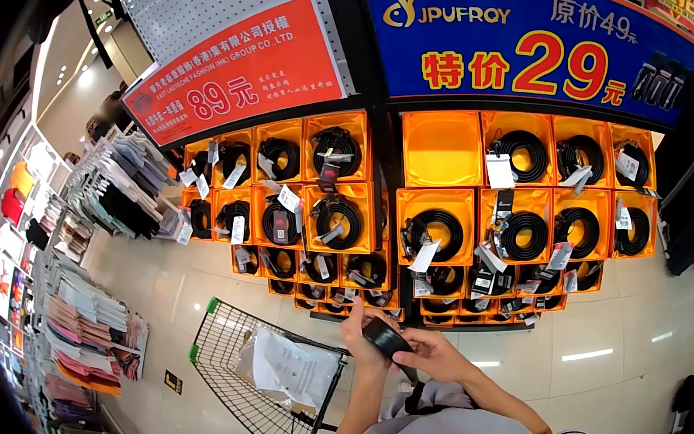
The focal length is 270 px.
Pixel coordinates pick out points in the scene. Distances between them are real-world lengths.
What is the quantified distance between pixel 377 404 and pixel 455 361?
0.506 ft

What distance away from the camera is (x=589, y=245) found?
374 mm

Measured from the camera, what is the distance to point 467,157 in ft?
1.625

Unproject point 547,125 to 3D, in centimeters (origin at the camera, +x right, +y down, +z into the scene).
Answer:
(38.4, -18.2, 38.9)

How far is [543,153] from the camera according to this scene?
1.330 feet

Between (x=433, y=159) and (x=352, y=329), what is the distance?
360mm

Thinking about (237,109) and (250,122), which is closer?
(237,109)

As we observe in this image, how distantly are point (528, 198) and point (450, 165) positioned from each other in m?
0.174

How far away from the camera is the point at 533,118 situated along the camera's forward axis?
1.301 ft

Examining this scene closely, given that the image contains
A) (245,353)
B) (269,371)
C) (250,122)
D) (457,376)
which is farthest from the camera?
(245,353)

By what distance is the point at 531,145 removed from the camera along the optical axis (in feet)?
1.356

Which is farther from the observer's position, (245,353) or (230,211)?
(245,353)

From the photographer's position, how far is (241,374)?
112.6 cm

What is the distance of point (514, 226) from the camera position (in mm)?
437

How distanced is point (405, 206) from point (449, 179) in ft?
0.348

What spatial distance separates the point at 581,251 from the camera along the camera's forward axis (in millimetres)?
380

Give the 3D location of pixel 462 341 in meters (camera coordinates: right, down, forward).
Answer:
(0.664, 0.753, 1.359)

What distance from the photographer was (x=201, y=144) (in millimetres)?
727

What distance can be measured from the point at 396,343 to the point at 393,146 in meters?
0.342

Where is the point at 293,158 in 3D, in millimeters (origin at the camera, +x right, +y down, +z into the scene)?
(-124, -132, 594)

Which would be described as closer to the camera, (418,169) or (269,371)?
(418,169)

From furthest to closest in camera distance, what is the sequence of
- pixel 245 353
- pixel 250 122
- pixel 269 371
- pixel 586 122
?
pixel 245 353 → pixel 269 371 → pixel 250 122 → pixel 586 122

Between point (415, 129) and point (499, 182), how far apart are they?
0.195 metres
